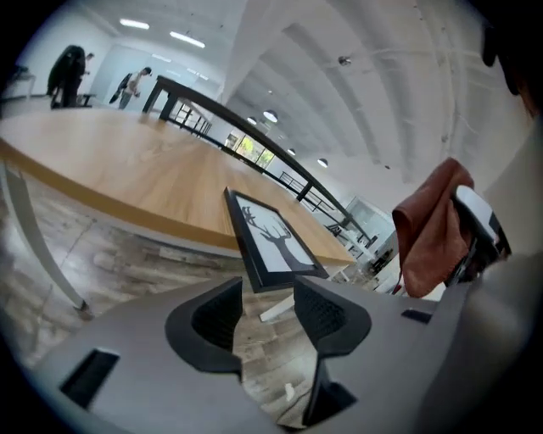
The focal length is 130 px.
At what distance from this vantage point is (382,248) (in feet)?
15.39

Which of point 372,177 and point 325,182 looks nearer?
point 372,177

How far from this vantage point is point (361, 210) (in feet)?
17.28

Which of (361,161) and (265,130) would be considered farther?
(265,130)

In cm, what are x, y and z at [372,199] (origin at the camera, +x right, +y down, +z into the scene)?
(424.4, -65.0, 455.1)

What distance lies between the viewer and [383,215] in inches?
174.27

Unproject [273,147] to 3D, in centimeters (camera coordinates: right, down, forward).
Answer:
(2.7, -52.8, 94.3)

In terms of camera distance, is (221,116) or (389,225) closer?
(221,116)

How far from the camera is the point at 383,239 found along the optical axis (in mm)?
4537

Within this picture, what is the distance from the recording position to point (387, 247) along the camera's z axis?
452.7 centimetres

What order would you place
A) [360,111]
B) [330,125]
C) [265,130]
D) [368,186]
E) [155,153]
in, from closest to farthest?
[155,153], [360,111], [330,125], [368,186], [265,130]

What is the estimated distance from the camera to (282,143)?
21.628 ft

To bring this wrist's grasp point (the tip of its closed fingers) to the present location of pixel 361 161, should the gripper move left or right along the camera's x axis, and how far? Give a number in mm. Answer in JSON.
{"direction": "right", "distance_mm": 3750}

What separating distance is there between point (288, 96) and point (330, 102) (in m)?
1.56

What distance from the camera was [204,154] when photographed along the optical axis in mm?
500

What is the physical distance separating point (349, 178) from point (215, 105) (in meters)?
6.04

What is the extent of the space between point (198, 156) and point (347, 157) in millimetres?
6225

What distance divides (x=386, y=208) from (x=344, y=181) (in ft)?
7.02

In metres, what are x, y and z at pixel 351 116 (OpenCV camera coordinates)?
(2.378, -2.887, 2.848)

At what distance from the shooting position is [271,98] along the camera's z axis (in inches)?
161.38

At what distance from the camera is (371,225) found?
4955mm

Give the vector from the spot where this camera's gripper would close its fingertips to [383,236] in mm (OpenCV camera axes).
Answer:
(4944, 867, 4463)

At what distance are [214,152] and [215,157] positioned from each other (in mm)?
99

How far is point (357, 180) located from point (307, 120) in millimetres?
3232

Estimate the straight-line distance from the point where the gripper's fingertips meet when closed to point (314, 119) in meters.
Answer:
5.54

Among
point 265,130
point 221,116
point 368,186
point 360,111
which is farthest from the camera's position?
point 265,130

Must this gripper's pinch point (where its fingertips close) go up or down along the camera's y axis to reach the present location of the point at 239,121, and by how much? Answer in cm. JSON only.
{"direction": "up", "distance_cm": 68.0}
